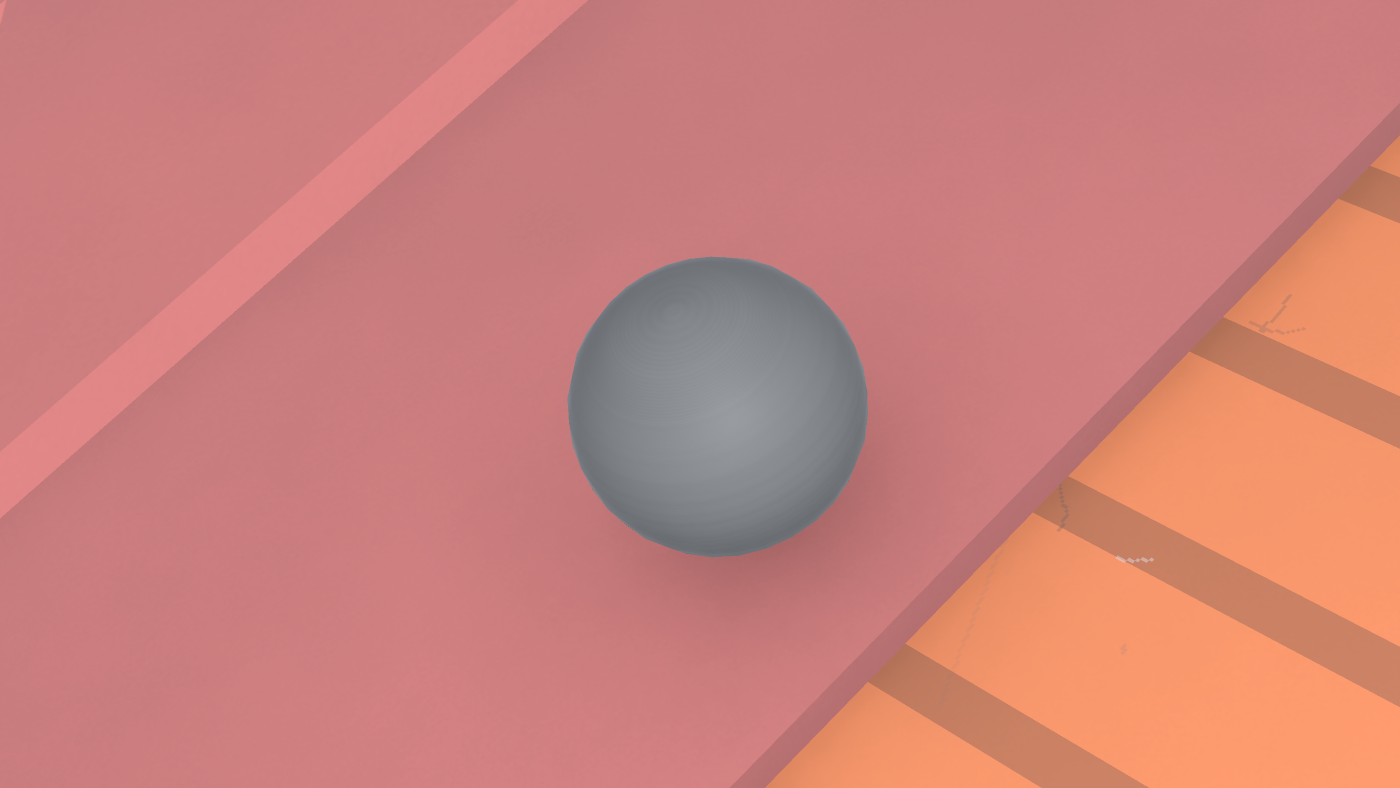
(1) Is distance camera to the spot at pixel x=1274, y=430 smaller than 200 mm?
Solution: no
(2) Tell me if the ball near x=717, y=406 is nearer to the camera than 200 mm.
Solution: no
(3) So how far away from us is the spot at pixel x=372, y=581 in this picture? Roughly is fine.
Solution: 414 mm
